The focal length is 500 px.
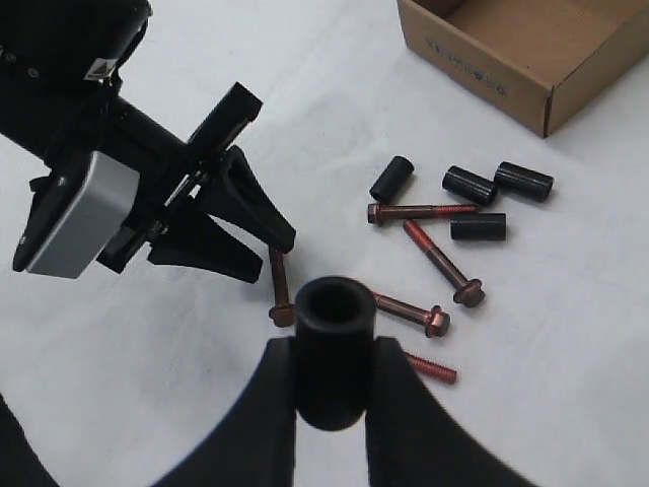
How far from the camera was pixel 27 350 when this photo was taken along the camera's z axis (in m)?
0.406

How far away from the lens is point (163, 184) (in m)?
0.273

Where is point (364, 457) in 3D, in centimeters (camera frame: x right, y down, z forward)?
(2.0, 13.8, 29.6)

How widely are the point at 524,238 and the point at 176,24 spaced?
438 mm

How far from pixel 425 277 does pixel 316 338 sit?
245mm

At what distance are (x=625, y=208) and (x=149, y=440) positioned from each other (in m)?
0.344

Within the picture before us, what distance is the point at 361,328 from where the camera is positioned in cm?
10.0

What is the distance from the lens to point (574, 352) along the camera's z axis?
28.8 centimetres

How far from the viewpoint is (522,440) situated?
0.903 feet

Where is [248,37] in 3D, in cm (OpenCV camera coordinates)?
(-8.2, -18.6, 50.9)

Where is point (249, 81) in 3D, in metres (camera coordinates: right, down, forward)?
(-0.076, -0.133, 0.478)

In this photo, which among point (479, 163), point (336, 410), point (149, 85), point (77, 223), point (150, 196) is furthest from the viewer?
point (149, 85)

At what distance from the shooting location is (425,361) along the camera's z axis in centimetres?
30.3

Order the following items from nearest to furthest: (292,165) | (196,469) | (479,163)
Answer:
(196,469)
(479,163)
(292,165)

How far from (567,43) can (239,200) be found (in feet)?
0.918

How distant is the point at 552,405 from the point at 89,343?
0.328m

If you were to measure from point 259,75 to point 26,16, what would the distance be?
27.6cm

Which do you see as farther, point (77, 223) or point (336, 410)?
point (77, 223)

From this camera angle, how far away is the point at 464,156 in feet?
1.209

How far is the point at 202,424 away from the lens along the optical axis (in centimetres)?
33.3

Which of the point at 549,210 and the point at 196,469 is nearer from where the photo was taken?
the point at 196,469

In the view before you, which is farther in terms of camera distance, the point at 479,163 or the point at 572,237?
the point at 479,163

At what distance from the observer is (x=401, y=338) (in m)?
0.321
